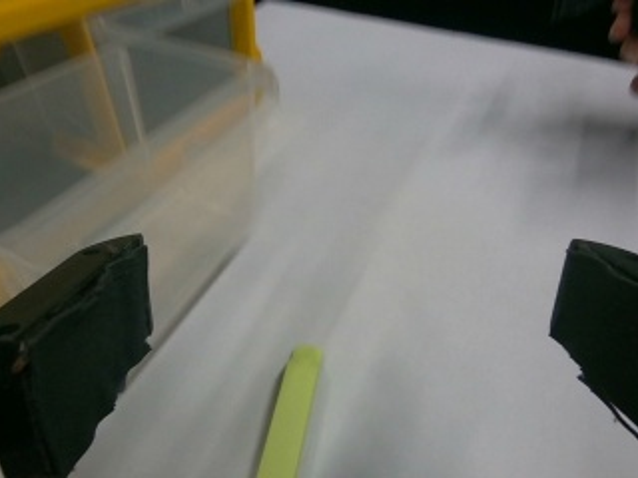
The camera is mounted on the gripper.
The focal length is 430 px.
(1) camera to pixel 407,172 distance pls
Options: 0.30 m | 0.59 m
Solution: 0.30 m
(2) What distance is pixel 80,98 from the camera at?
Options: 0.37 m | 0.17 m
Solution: 0.17 m
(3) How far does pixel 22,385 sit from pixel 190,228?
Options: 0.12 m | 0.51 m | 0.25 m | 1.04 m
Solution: 0.12 m
